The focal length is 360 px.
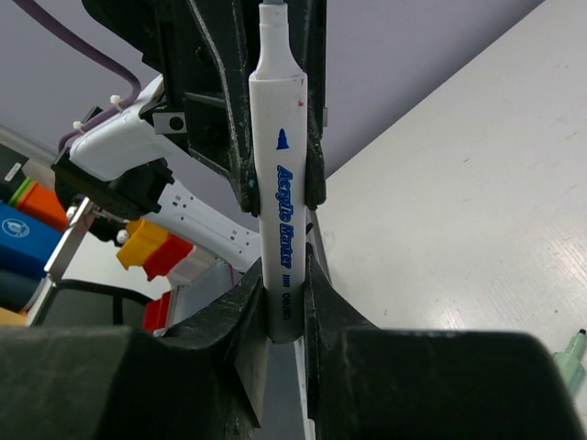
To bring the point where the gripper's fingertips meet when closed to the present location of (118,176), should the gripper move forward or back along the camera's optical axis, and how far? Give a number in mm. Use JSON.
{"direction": "forward", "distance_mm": 286}

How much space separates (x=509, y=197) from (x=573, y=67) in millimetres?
230

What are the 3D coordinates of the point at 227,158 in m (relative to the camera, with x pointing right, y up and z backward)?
(-0.029, 0.024, -0.144)

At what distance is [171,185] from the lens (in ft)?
1.710

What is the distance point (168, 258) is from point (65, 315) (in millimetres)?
777

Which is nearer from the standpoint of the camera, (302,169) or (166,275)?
(302,169)

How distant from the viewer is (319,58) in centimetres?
15.7

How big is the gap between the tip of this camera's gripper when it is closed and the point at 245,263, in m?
0.465

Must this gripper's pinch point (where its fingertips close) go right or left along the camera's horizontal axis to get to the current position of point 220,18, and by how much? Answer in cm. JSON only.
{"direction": "left", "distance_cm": 1.9}

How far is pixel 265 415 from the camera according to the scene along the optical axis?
619 millimetres

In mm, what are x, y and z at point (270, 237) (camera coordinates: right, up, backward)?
(-8, -5, -98)

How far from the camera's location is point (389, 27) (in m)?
0.691

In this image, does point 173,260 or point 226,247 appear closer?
point 226,247

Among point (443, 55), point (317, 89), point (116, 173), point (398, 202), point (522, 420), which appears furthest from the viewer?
point (443, 55)

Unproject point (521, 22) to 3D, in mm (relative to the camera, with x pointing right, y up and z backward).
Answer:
(408, 362, -658)

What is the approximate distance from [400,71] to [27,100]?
758mm

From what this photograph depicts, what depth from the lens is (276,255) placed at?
0.102m

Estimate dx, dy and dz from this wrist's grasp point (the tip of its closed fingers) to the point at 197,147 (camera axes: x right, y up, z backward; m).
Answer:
(-0.038, 0.049, -0.004)

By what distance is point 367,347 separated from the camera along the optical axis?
0.033 m

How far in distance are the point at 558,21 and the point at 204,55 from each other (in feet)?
2.311

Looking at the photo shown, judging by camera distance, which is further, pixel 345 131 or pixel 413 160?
pixel 345 131

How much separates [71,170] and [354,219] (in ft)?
1.589

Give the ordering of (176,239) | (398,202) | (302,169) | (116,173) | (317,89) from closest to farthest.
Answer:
(302,169) < (317,89) < (116,173) < (398,202) < (176,239)

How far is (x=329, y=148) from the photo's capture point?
0.854 metres

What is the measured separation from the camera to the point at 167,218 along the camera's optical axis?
1.692 ft

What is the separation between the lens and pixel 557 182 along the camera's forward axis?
18.33 inches

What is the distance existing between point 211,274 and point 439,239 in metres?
0.675
